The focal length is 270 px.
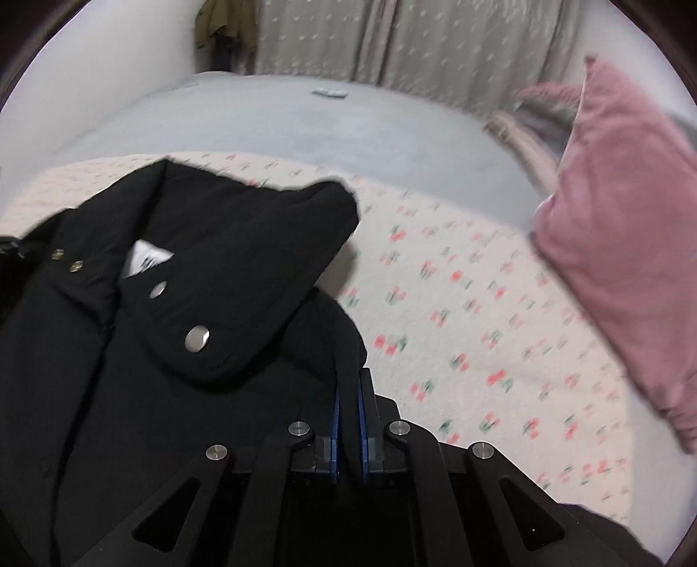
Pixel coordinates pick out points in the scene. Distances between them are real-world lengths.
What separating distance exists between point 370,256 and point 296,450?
0.500 feet

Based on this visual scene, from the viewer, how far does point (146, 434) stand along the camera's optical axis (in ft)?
0.303

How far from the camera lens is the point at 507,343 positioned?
0.163 m

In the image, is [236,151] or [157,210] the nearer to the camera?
[157,210]

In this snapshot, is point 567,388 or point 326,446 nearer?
point 326,446

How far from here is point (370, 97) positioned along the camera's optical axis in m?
0.596

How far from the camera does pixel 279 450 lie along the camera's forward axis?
0.064m

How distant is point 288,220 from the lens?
5.55 inches

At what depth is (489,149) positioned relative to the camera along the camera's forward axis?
48.2 centimetres

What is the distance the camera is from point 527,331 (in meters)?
0.171

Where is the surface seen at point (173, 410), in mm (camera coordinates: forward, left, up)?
(105, 87, -54)

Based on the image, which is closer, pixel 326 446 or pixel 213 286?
pixel 326 446

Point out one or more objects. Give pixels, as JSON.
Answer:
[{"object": "pillow", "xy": [623, 218]}]

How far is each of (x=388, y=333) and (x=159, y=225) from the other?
19.5 cm

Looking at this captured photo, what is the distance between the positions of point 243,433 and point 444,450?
0.287ft

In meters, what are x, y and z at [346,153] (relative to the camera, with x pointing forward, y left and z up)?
(0.302, 0.004, 0.188)

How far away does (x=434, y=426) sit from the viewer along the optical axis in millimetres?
125

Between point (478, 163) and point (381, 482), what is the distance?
49.1 cm
